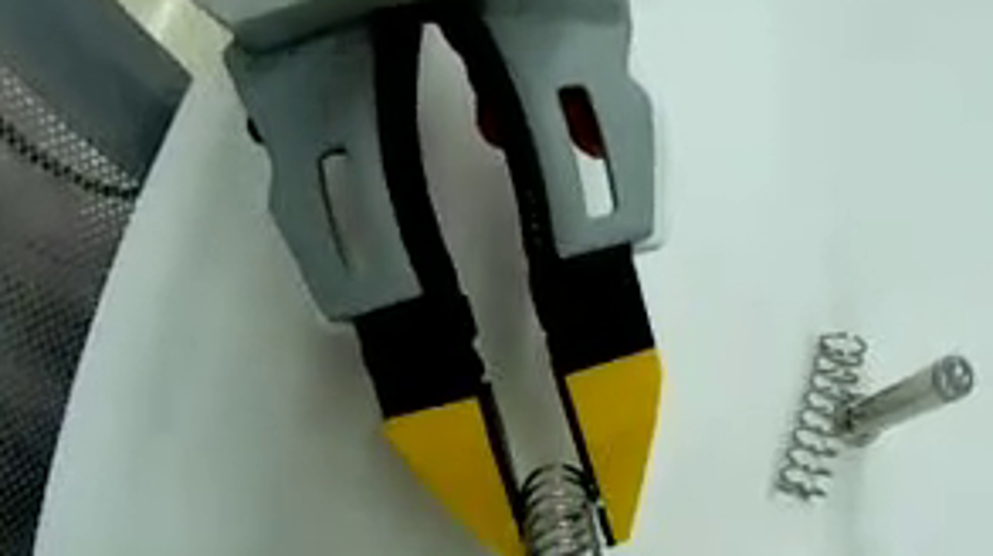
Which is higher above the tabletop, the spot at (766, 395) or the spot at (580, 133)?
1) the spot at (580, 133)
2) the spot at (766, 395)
1

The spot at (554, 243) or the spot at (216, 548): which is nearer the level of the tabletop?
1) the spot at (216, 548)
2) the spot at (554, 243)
1

